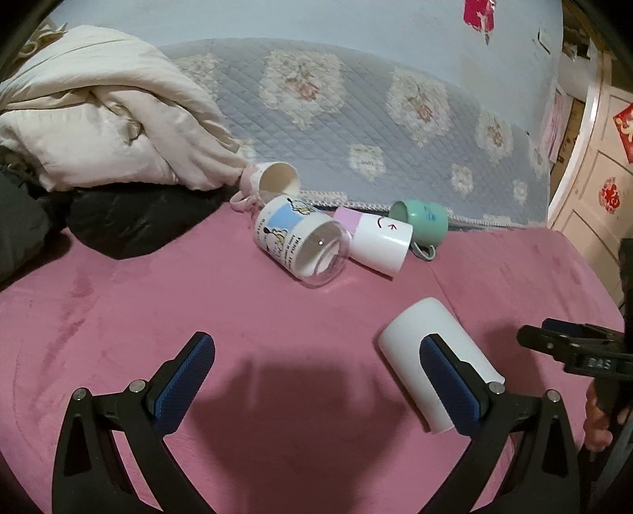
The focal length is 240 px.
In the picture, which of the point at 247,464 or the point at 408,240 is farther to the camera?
the point at 408,240

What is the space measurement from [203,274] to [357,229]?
0.20 meters

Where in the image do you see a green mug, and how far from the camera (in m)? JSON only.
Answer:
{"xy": [423, 218], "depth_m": 0.387}

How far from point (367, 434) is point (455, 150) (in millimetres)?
666

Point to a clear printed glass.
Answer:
[305, 245]

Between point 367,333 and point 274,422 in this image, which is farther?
point 367,333

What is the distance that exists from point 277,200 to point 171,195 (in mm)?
161

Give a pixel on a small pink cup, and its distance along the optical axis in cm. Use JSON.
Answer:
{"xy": [273, 182], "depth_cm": 38.1}

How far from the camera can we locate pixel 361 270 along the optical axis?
33.0 cm

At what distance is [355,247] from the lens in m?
0.31

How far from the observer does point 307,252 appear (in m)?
0.26

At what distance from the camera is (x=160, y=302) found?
217mm

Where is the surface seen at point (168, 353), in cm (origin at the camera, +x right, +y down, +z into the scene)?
(-13.0, 7.9, 17.8)

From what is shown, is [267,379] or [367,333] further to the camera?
[367,333]

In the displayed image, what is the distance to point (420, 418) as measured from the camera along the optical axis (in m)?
0.18

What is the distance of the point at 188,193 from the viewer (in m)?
0.32

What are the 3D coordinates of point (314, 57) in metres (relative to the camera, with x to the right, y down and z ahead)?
(-0.001, -0.461, 0.398)

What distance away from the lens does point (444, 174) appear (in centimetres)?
54.5

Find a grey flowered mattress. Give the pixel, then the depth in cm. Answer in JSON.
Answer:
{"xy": [356, 99], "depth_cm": 45.5}

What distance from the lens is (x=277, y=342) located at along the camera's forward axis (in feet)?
0.71

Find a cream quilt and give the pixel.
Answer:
[99, 115]

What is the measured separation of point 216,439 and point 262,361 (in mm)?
82
